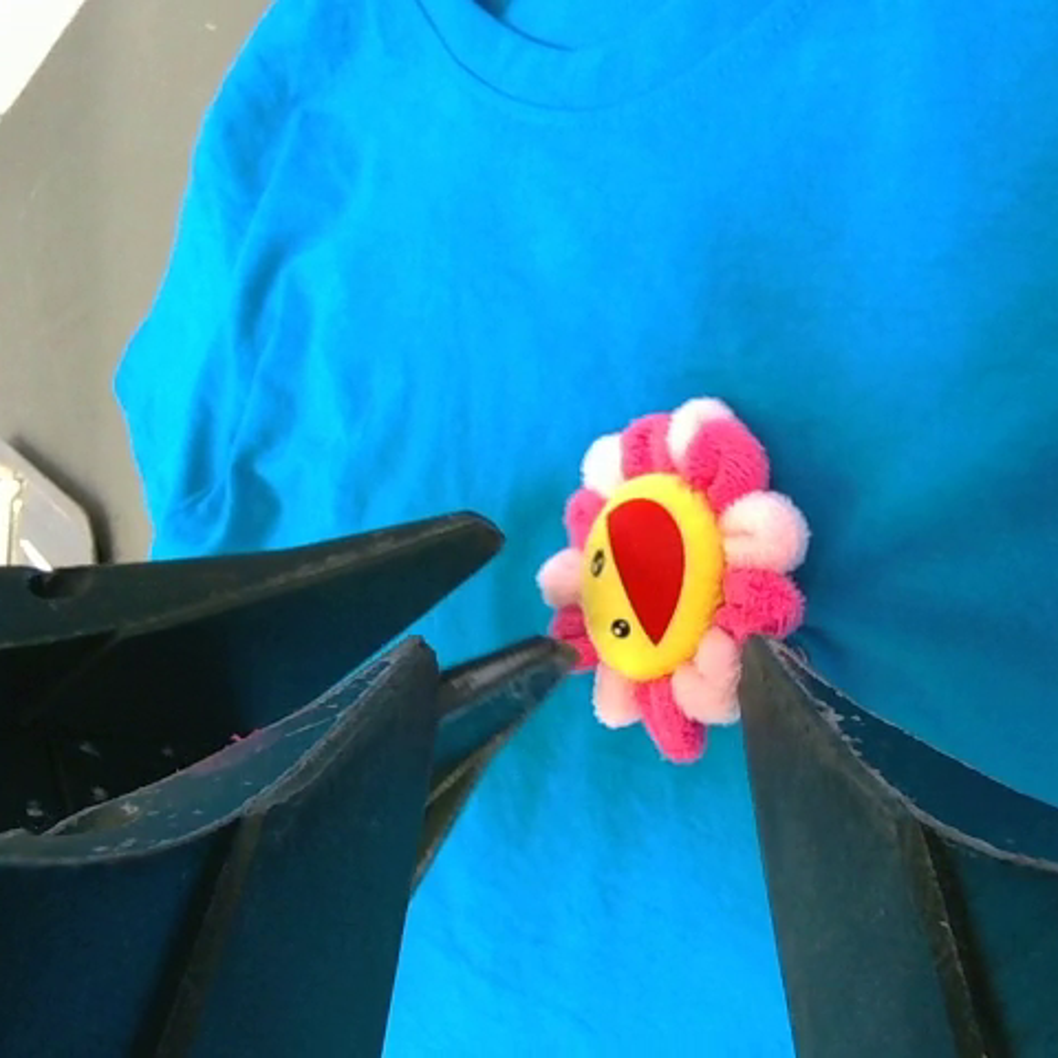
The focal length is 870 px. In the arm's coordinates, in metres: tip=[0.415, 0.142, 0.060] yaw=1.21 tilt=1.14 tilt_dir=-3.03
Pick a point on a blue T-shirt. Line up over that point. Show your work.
Blue T-shirt: pixel (979, 247)
Going straight down, the gripper lands at: (658, 649)
Gap right in the picture ≈ 0.055 m
Gap up in the picture ≈ 0.068 m
Picture right, in the arm's axes = (cos(yaw), sin(yaw)) = (cos(1.21), sin(1.21)) = (0.353, 0.936)
Picture up, in the arm's axes = (-sin(yaw), cos(yaw)) = (-0.936, 0.353)
Move = gap right * picture right + gap up * picture up = 0.055 * (0.353, 0.936) + 0.068 * (-0.936, 0.353) = (-0.044, 0.075) m
Goal = tip + move = (0.415, 0.142) + (-0.044, 0.075) = (0.371, 0.217) m
Distance to move = sqrt((-0.044)^2 + 0.075^2) = 0.087 m
Lined up to begin with (within 0.02 m)? 0.087 >= 0.02, so no
